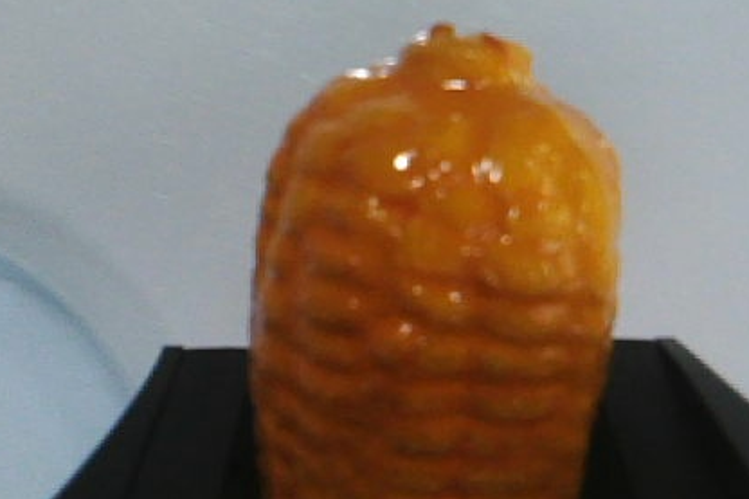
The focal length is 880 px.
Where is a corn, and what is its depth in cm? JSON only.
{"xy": [434, 285], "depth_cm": 8.6}
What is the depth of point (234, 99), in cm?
25.4
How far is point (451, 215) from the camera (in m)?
0.09
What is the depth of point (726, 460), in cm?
8.7
